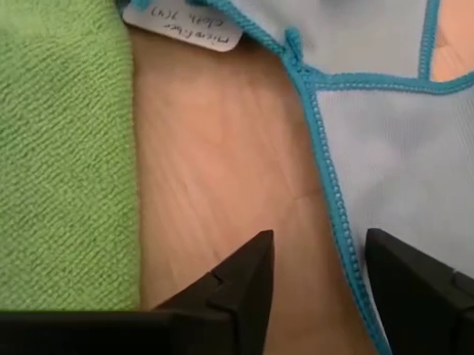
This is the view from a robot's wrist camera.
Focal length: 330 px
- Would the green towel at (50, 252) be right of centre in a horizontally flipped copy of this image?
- yes
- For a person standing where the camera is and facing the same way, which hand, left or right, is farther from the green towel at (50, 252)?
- right
